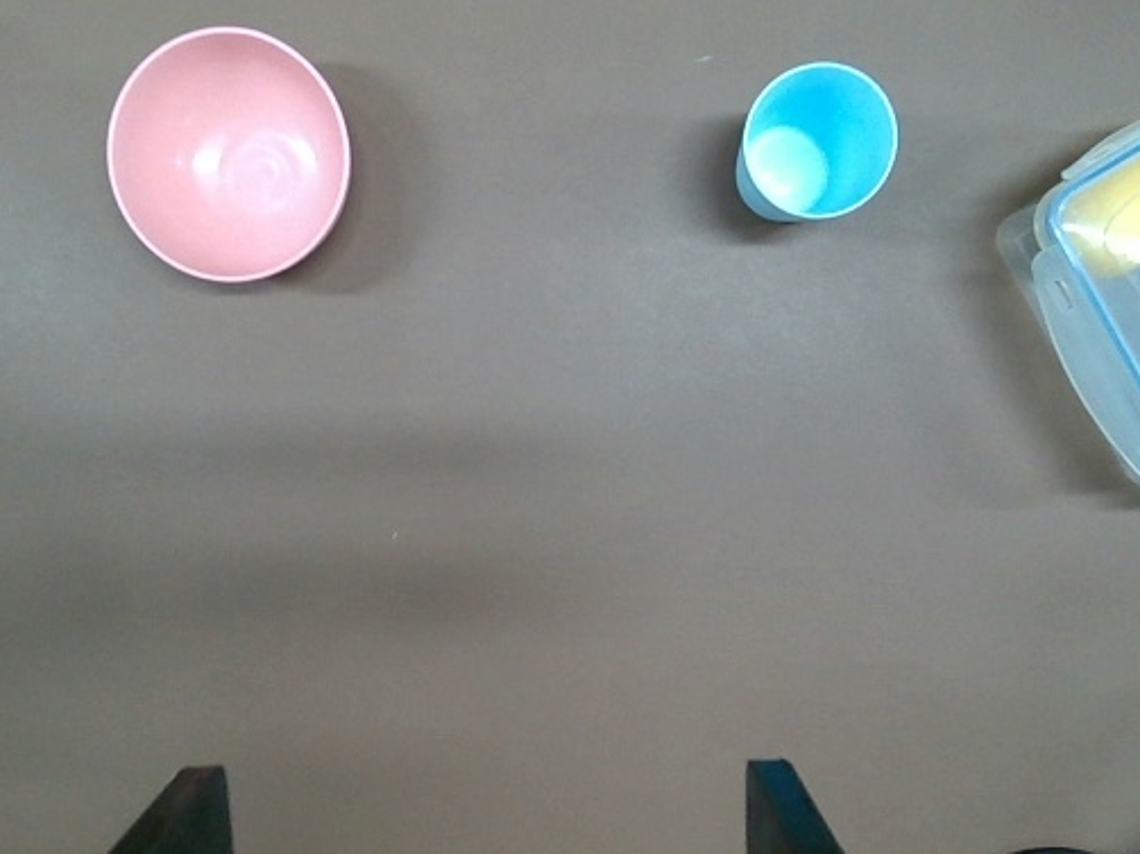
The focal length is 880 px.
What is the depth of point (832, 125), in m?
0.487
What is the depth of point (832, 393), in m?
0.530
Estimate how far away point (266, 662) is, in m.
0.561
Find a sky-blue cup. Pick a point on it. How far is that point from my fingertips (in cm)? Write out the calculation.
Where the fingertips would meet: pixel (491, 773), depth ≈ 16.4 cm
Sky-blue cup: pixel (817, 141), depth ≈ 50.7 cm
Ahead = object depth - fingertip depth = 50.7 - 16.4 = 34.3 cm
Right of the fingertips ≈ 16.6 cm
Down from the fingertips ≈ -24.2 cm
Total distance = √(ahead² + right² + down²) = √(34.3² + 16.6² + (-24.2)²) = 45.1 cm
